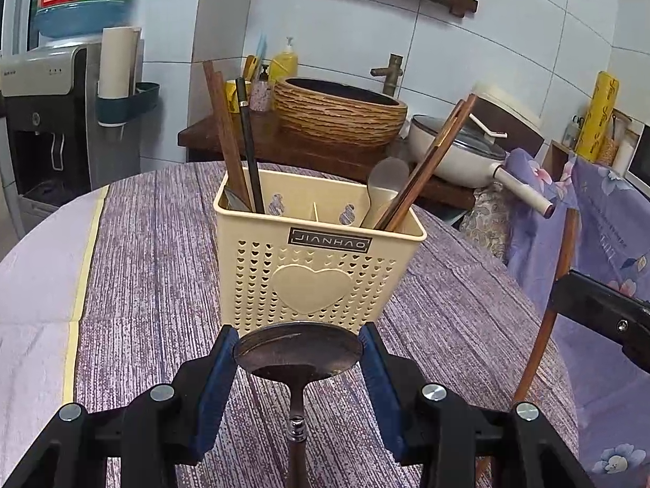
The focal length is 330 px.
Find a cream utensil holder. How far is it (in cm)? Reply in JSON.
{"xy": [305, 262], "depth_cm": 21.7}
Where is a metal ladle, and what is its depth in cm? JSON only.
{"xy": [299, 352], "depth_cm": 10.6}
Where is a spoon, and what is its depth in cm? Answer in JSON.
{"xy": [387, 178], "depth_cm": 24.9}
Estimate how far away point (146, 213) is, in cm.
43.3
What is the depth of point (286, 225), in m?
0.199
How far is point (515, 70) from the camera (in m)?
0.881
